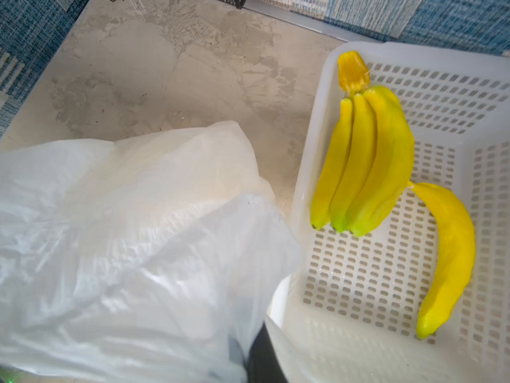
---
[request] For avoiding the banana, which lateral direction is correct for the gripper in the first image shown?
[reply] Left
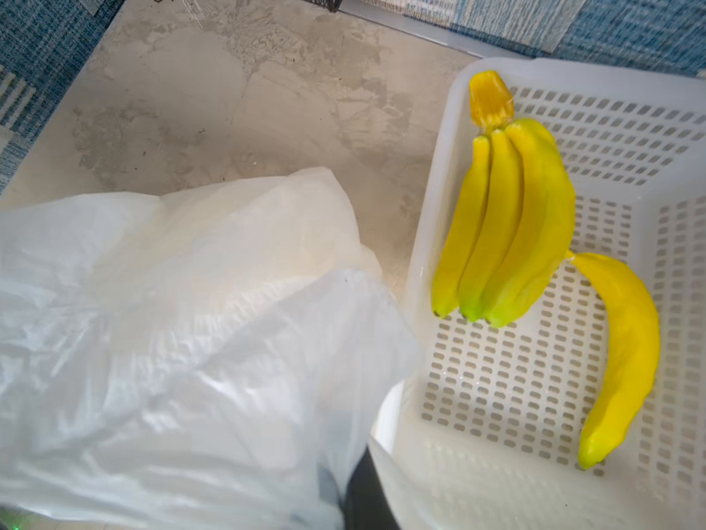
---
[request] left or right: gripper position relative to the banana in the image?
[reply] Left
